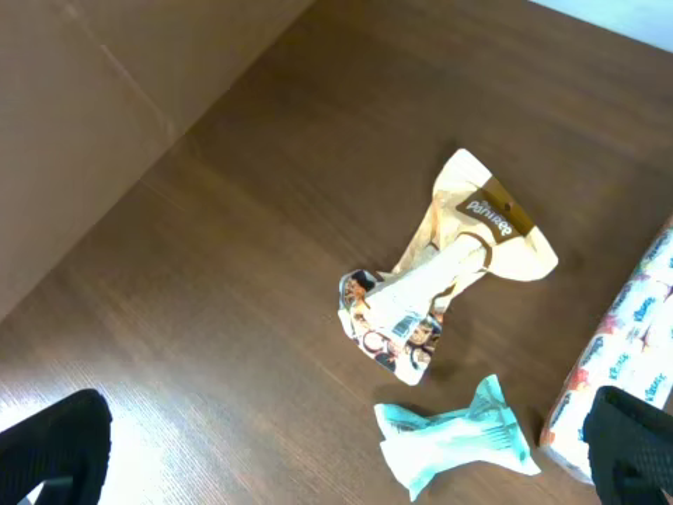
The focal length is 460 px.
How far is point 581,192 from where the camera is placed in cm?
46.1

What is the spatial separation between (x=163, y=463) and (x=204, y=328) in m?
0.134

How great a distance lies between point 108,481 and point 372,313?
345 mm

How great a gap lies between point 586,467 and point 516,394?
13.96 inches

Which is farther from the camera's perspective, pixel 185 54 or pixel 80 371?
pixel 185 54

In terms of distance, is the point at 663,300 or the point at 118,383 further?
the point at 118,383

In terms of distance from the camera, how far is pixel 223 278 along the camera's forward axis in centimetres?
51.5

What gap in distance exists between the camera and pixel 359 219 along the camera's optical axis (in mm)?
505

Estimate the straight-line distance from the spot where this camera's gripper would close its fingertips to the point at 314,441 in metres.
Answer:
0.361

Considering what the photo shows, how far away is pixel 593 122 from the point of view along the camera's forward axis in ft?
1.606

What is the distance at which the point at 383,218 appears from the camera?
50.0 cm

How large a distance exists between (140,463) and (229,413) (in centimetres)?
9.7

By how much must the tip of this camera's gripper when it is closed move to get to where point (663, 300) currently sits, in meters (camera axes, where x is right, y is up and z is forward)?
(0.254, -0.004, 0.246)

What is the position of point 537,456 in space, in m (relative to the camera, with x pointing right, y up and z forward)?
(0.174, -0.176, 0.379)

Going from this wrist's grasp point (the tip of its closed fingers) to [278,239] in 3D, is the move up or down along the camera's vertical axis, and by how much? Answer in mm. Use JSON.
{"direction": "up", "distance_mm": 49}

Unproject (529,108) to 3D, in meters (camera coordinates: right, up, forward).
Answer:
(0.224, 0.167, 0.514)

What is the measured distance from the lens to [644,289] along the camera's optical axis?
350mm

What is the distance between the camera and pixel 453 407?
0.410 m

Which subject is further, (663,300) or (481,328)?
(481,328)

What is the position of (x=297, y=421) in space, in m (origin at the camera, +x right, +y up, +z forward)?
(-0.036, -0.161, 0.436)

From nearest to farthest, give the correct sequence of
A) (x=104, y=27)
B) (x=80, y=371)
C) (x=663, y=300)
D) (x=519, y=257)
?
(x=663, y=300) → (x=519, y=257) → (x=104, y=27) → (x=80, y=371)

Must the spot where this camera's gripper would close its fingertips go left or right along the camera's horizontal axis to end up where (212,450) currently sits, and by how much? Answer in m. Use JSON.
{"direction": "left", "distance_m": 0.124}

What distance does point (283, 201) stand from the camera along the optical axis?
53.8 cm

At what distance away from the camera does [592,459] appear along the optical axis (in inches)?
3.01

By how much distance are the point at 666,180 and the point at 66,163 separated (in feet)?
2.100

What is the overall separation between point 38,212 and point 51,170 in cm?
5.2

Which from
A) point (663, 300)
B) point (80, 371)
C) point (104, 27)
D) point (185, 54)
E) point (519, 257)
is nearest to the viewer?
point (663, 300)
